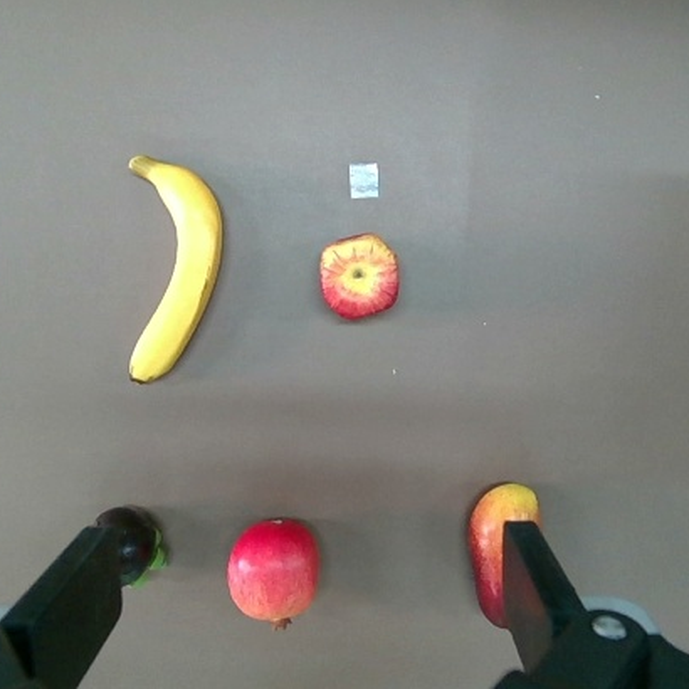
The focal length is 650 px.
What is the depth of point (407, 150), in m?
0.56
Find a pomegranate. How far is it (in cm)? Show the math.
Location: (274, 562)
Endpoints: (273, 520), (273, 625)
Apparent span = 625 − 520 = 105 px
Physical span ≈ 8.1 cm
Depth = focal length × physical span ÷ apparent span = 650 × 8.1 ÷ 105 = 50.1 cm
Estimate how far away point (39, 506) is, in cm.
57.4
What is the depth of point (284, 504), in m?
0.58
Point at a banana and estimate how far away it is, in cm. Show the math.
Location: (192, 205)
Endpoints: (176, 167), (176, 360)
Apparent span = 360 − 167 = 193 px
Physical span ≈ 16.1 cm
Depth = focal length × physical span ÷ apparent span = 650 × 16.1 ÷ 193 = 54.2 cm
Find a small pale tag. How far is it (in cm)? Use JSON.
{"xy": [360, 172], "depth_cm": 56.5}
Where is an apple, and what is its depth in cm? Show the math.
Location: (506, 503)
Endpoints: (479, 601), (517, 483)
Apparent span = √((517 − 479)² + (601 − 483)²) = 124 px
Physical span ≈ 10.3 cm
Depth = focal length × physical span ÷ apparent span = 650 × 10.3 ÷ 124 = 54.0 cm
